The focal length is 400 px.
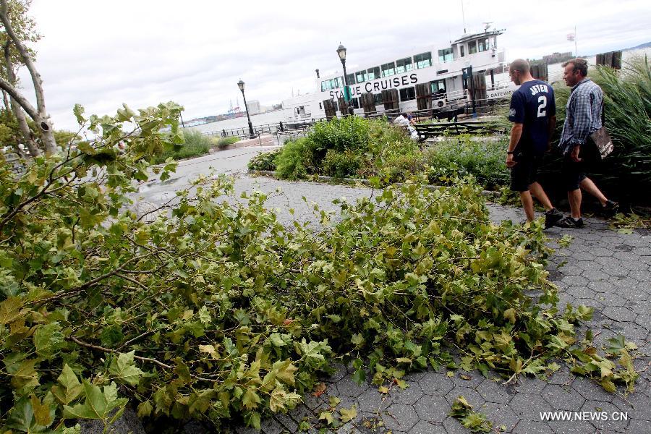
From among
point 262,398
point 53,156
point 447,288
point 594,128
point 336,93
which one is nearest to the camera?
point 53,156

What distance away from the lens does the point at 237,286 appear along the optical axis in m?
3.09

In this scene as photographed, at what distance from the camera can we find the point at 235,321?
9.95 ft

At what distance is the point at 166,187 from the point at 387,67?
96.3 ft

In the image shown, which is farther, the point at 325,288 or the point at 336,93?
the point at 336,93

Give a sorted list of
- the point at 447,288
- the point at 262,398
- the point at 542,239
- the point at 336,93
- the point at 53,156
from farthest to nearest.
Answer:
the point at 336,93
the point at 542,239
the point at 447,288
the point at 262,398
the point at 53,156

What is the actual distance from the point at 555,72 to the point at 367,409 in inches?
249

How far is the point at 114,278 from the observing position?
2.77 meters

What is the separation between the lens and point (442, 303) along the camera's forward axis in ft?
10.6

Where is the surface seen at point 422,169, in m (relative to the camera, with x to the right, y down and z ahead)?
(2.20, -1.07, 9.02)

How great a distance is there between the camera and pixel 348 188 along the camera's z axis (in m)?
9.61

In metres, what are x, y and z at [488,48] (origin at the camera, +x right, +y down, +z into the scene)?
(13.23, -13.64, 32.38)

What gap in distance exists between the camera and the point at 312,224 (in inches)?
274

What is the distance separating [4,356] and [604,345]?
3.62m

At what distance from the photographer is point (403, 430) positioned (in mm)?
2465

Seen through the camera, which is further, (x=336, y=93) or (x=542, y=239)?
(x=336, y=93)

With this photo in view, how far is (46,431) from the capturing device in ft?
4.35

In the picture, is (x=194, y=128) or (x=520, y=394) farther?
(x=194, y=128)

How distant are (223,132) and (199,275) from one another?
103 ft

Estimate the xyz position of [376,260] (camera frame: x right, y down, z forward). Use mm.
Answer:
(426, 360, 3334)

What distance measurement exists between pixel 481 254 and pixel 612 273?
1.79 m

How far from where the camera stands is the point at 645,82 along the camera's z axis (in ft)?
17.4

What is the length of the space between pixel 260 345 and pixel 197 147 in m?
25.0
